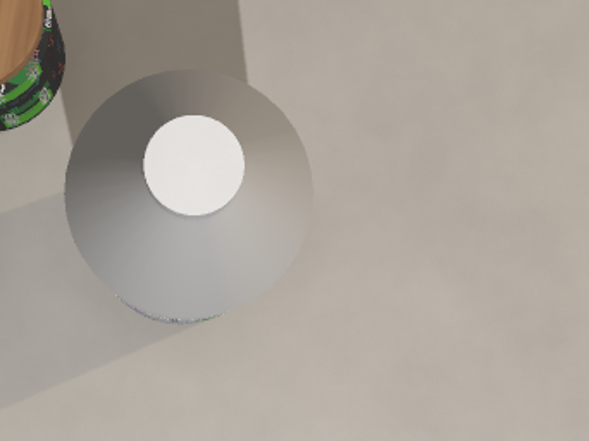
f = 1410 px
As for the spot at (31, 4) and the bottle located at (188, 195), the farther away is the spot at (31, 4).
Comparing the spot at (441, 161) with the spot at (114, 123), the nearer to the camera is the spot at (114, 123).
Of the spot at (152, 126) and the spot at (548, 235), the one farther from the camera is the spot at (548, 235).
From where the picture was taken, the spot at (147, 161) is about 41.8 cm away.
The range from the camera to the spot at (161, 99) is 47.3 cm.
The estimated distance from the bottle located at (188, 195) to the spot at (147, 161) is 1.6 cm.
The distance of the spot at (548, 235) from the spot at (441, 161) is about 6.8 cm.
